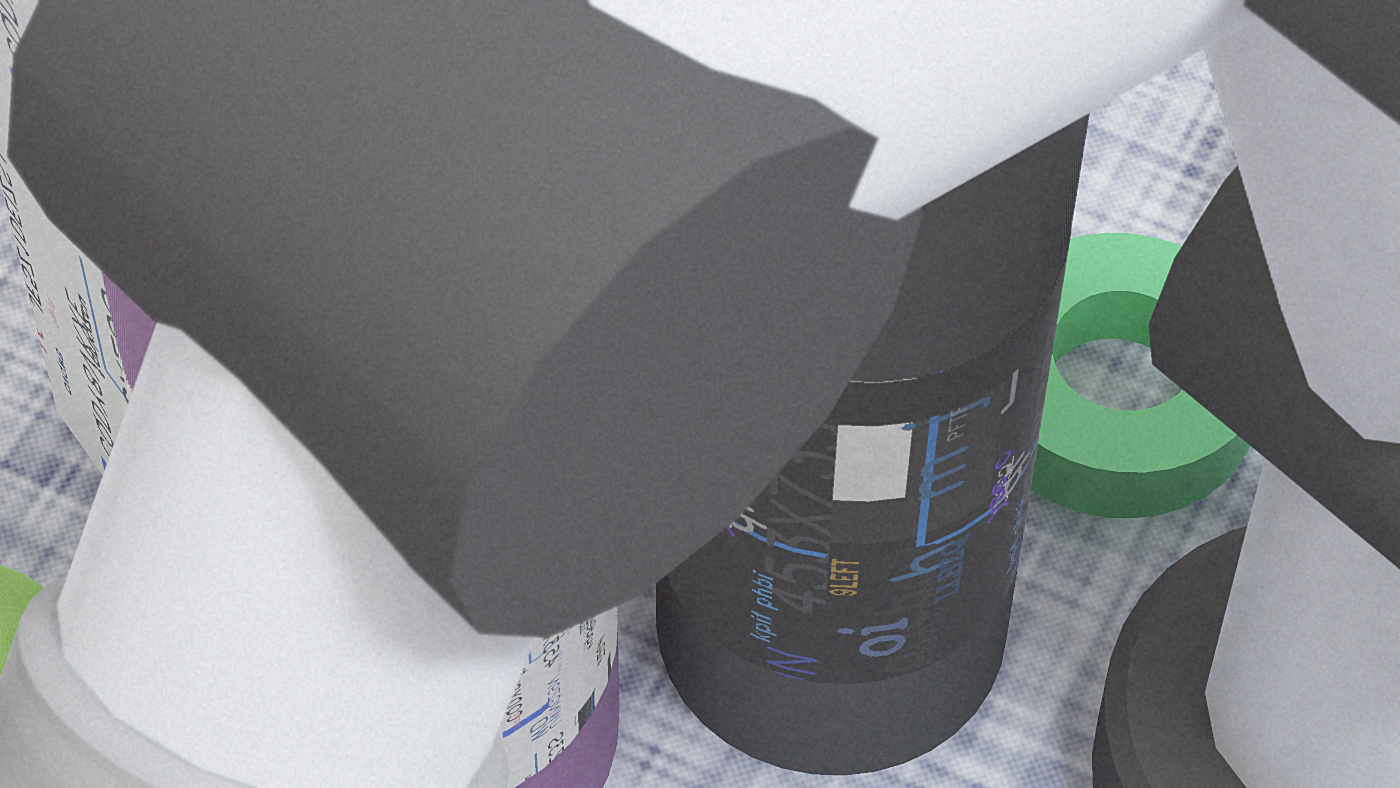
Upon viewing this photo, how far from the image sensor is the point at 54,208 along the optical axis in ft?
1.446

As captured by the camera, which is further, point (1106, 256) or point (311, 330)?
point (1106, 256)

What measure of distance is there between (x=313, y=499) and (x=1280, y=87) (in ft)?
0.462

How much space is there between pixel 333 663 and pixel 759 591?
0.297 m

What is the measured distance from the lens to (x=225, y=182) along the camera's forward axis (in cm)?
41.1

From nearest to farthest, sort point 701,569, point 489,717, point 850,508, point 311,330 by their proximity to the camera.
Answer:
point 311,330
point 489,717
point 850,508
point 701,569

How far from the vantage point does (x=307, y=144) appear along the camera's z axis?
0.405 metres

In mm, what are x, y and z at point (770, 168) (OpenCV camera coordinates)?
(8, -24, 400)

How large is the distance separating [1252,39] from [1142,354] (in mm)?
375

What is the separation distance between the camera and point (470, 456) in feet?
1.298

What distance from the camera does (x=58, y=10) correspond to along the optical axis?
1.388 feet

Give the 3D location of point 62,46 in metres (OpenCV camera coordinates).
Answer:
(-0.073, -0.040, 0.423)

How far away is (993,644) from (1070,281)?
98mm

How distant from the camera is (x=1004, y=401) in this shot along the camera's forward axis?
678 millimetres

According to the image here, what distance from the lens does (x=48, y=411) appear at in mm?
828

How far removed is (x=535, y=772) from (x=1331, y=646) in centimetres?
16.1

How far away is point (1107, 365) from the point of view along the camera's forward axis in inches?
32.96

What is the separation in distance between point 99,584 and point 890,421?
0.247m

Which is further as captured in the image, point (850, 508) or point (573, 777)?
point (573, 777)

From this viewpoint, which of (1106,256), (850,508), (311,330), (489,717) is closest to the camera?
(311,330)

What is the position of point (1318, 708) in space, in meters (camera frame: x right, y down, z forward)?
(0.117, 0.060, 0.699)

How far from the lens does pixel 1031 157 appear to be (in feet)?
2.051

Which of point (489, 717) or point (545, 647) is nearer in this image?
point (489, 717)
